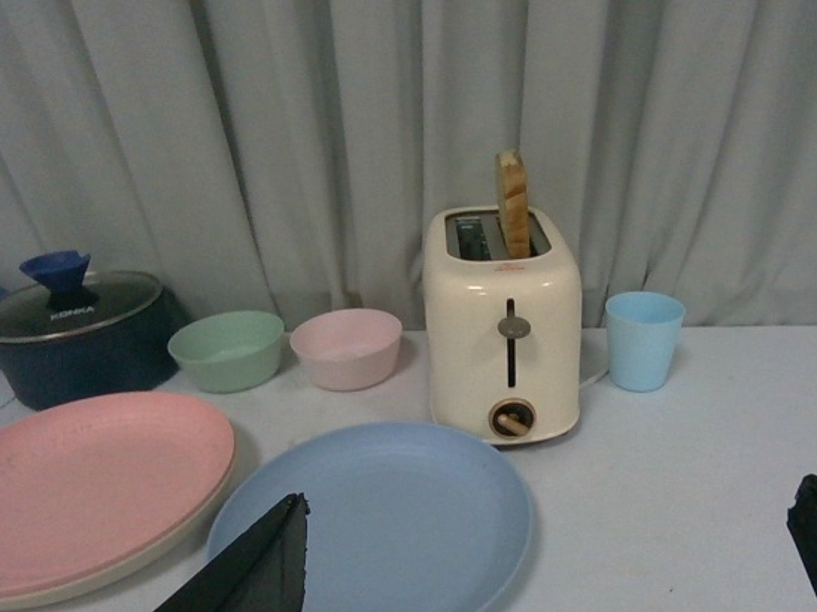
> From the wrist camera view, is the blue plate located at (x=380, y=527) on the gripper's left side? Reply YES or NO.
YES.
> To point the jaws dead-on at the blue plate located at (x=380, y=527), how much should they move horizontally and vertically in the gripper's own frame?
Left: 8.1 cm, then down: 25.8 cm.
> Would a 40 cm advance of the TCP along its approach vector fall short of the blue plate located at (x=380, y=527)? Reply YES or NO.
NO.
